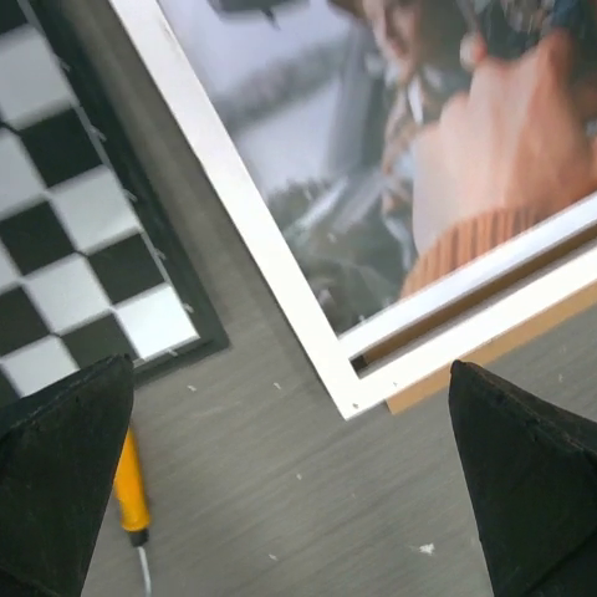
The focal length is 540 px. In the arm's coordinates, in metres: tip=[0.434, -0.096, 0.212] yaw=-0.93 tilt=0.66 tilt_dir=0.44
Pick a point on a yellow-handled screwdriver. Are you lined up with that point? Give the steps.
Yellow-handled screwdriver: pixel (142, 521)
Where the gripper would land, going straight down: (245, 262)
Error right in the image ~ -0.072 m
Error up in the image ~ -0.171 m
Image right, in the arm's axes = (cos(yaw), sin(yaw)) = (cos(-0.93), sin(-0.93)) = (0.598, -0.802)
Image up, in the arm's axes = (-sin(yaw), cos(yaw)) = (0.802, 0.598)
Move = error right * image right + error up * image up = -0.072 * (0.598, -0.802) + (-0.171) * (0.802, 0.598) = (-0.180, -0.045) m
Goal = tip + move = (0.434, -0.096) + (-0.180, -0.045) = (0.254, -0.141) m
Distance to move = sqrt((-0.180)**2 + (-0.045)**2) = 0.186 m
Lined up (within 0.02 m)? 0.186 >= 0.02, so no
